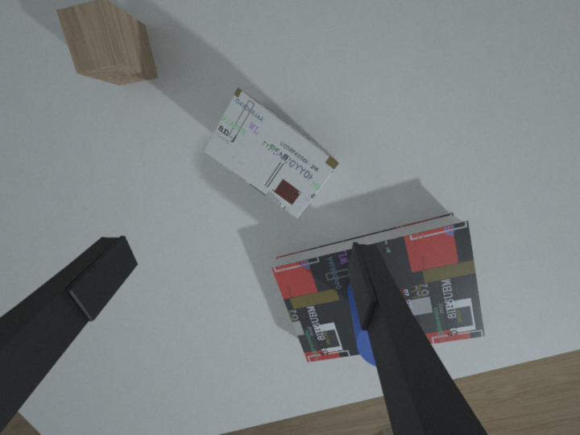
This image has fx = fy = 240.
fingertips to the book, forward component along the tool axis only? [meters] 0.101 m
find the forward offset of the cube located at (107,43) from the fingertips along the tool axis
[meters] 0.163 m
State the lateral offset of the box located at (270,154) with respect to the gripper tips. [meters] Right 0.003 m
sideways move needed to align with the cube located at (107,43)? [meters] Left 0.134 m
